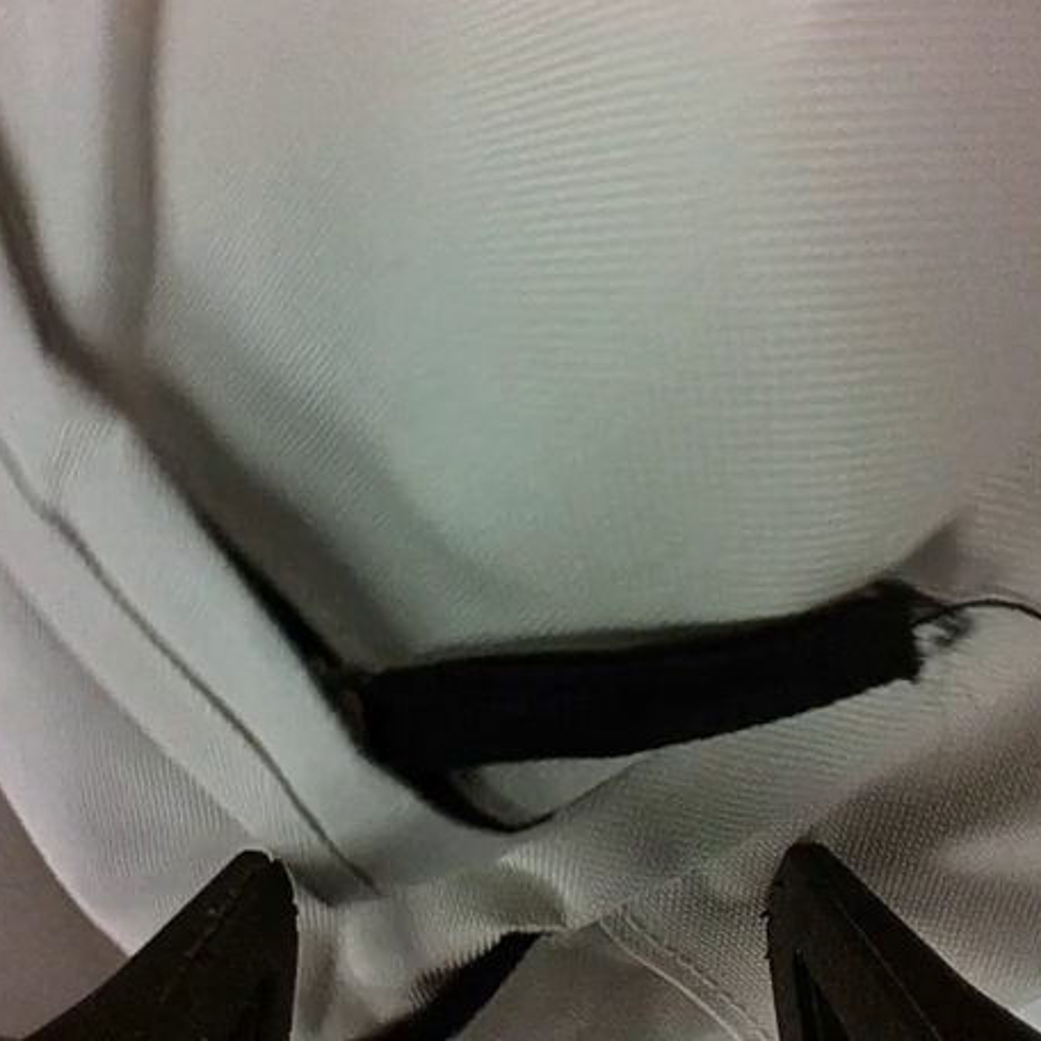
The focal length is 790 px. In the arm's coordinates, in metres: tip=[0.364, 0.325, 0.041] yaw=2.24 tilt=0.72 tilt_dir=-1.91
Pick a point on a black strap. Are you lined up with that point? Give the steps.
Black strap: at (587, 704)
Spot straight below the gripper: (597, 854)
Offset right in the picture ≈ 0.003 m
Offset up in the picture ≈ 0.025 m
Picture right, in the arm's axes = (cos(yaw), sin(yaw)) = (cos(2.24), sin(2.24)) = (-0.620, 0.784)
Picture up, in the arm's axes = (-sin(yaw), cos(yaw)) = (-0.784, -0.620)
Move = offset right × picture right + offset up × picture up = 0.003 × (-0.620, 0.784) + 0.025 × (-0.784, -0.620) = (-0.021, -0.013) m
New position = tip + move = (0.364, 0.325) + (-0.021, -0.013) = (0.343, 0.312) m
Length of the move = √((-0.021)² + (-0.013)²) = 0.025 m
Lined up (within 0.02 m)? 0.025 ≥ 0.02, so no
